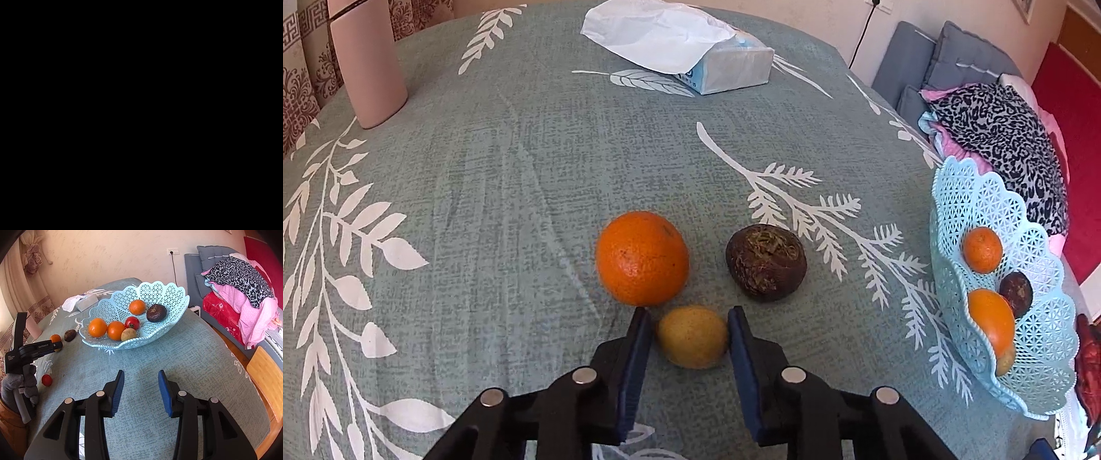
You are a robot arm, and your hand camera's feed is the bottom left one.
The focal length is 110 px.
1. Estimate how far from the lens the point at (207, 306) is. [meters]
I'd estimate 1.077 meters.
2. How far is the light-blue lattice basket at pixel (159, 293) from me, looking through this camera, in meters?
0.237 meters, roughly.
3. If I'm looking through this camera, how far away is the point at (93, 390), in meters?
Around 0.143 meters.
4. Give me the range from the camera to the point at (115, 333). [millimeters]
The camera is 192 millimeters from the point at (115, 333).
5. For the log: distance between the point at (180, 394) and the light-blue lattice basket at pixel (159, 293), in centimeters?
roughly 23.1 centimeters
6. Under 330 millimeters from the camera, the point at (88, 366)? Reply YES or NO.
YES.
